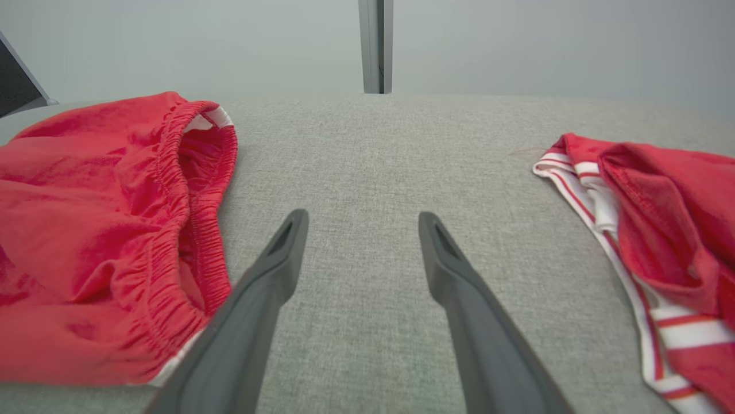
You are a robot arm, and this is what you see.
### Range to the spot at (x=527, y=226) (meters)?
The depth is 0.165 meters.

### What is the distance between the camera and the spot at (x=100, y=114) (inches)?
About 9.1 inches.

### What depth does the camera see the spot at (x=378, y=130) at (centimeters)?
25.8 centimeters from the camera.

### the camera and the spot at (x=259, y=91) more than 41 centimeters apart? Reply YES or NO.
YES

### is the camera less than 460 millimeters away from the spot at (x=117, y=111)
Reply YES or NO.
YES

